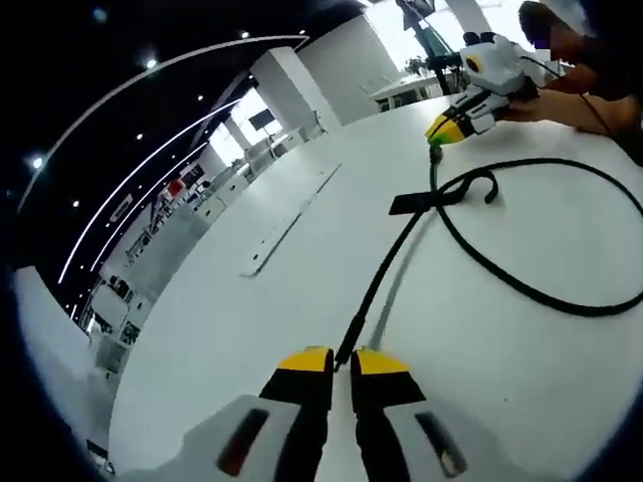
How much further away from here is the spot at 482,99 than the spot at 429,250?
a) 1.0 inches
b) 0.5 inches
a) 1.0 inches
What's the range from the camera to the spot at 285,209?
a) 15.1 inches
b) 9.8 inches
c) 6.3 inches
a) 15.1 inches
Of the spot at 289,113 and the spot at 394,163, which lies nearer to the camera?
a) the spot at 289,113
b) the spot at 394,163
b) the spot at 394,163
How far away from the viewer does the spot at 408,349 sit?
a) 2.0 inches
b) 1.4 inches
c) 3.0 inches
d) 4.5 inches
d) 4.5 inches
